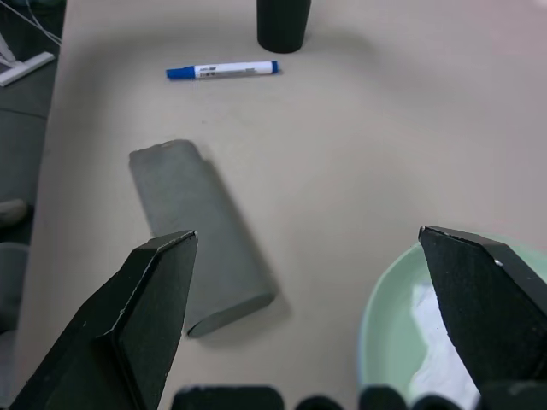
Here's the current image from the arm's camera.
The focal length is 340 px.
Looking at pixel (x=453, y=286) and pixel (x=219, y=354), what sits nearer the lens is pixel (x=453, y=286).
Checking pixel (x=367, y=206) against pixel (x=529, y=282), the one with less depth is pixel (x=529, y=282).
The distance between the lens and pixel (x=55, y=298) is 22.3 centimetres.
Measured from the camera, pixel (x=132, y=84) is 36.6 centimetres away.
Pixel (x=453, y=286) and pixel (x=55, y=298) are 23.8 centimetres apart.
The 3D distance between pixel (x=383, y=343) and pixel (x=367, y=206) comes to 11.8 centimetres.
Pixel (x=529, y=282) and pixel (x=132, y=84) sit about 39.1 centimetres from each other.
